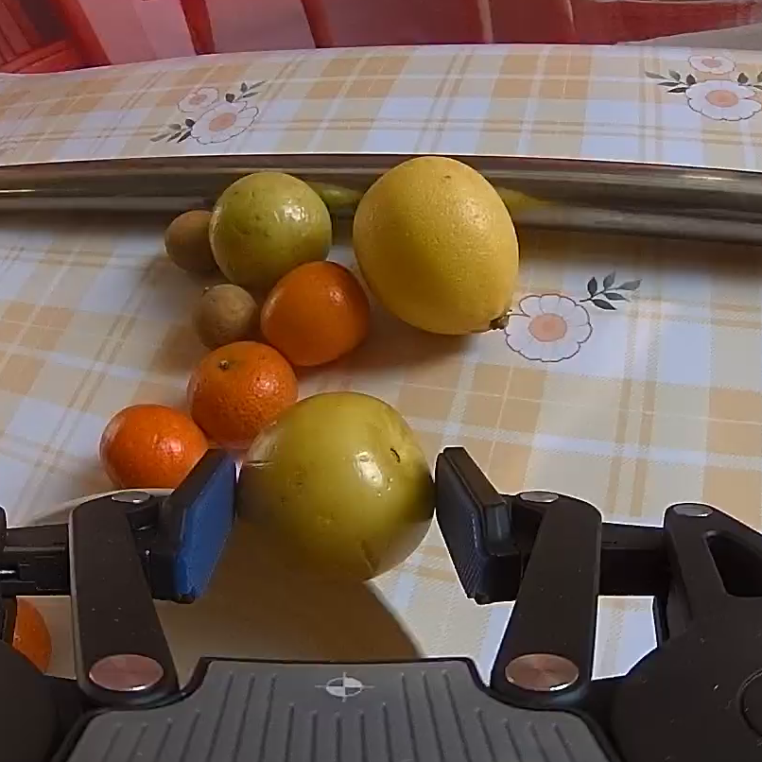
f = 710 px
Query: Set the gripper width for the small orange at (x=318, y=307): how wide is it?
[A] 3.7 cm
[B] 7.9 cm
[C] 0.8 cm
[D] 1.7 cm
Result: [A] 3.7 cm
